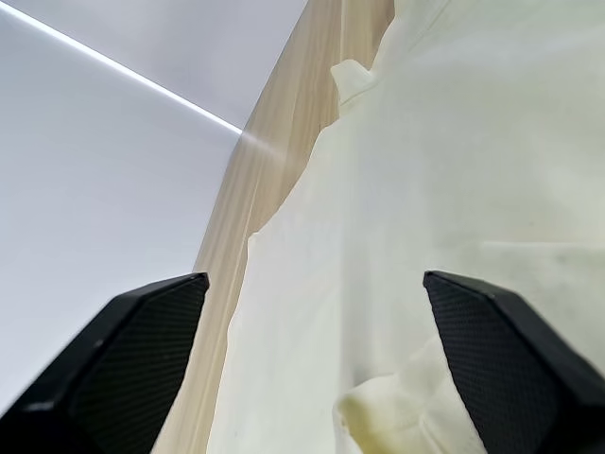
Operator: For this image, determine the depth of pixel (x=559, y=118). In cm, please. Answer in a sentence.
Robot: Pixel (x=559, y=118) has a depth from the camera of 12.8 cm.
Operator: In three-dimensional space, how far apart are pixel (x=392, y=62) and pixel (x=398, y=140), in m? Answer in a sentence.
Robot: Pixel (x=392, y=62) and pixel (x=398, y=140) are 0.097 m apart.
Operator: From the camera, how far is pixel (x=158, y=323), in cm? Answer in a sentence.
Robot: Measured from the camera, pixel (x=158, y=323) is 7.1 cm away.
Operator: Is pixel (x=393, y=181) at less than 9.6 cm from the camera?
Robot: No
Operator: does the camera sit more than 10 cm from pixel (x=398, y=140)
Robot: Yes
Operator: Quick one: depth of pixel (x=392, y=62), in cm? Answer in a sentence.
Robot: The distance from the camera to pixel (x=392, y=62) is 25.7 cm.
